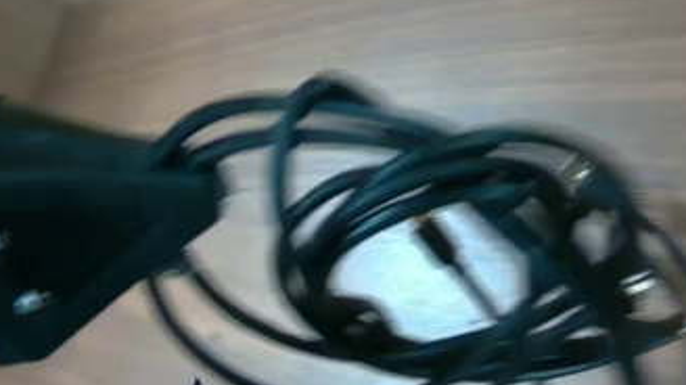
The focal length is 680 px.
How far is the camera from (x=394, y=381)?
424mm

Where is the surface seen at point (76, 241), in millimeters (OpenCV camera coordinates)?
(-73, 14, 189)

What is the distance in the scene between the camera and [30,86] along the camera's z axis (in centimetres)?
96.5

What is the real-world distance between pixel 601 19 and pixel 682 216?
0.140 metres

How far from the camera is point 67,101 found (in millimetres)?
890

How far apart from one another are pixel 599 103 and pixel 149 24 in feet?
1.906

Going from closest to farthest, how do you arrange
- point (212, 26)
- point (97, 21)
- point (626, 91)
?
point (626, 91) < point (212, 26) < point (97, 21)

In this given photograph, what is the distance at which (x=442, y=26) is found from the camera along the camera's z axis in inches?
19.64

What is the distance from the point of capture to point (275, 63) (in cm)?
62.1

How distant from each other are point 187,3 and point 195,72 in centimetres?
11.2

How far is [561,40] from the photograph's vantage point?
427 mm

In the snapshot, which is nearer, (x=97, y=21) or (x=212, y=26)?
(x=212, y=26)

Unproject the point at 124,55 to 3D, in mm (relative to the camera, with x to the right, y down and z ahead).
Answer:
(-260, -164, 825)

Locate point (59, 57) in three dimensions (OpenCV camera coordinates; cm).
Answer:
(-38.9, -18.6, 95.1)

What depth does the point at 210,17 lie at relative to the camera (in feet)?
2.377

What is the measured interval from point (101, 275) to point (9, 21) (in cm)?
87.6

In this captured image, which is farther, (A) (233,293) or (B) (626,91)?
(A) (233,293)

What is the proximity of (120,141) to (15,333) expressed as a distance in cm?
6.2

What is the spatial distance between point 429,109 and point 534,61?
8.1cm

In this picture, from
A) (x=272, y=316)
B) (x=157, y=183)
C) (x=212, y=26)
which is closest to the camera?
(x=157, y=183)

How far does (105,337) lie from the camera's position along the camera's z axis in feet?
2.141

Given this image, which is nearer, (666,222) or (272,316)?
(666,222)

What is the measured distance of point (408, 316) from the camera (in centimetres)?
43.3
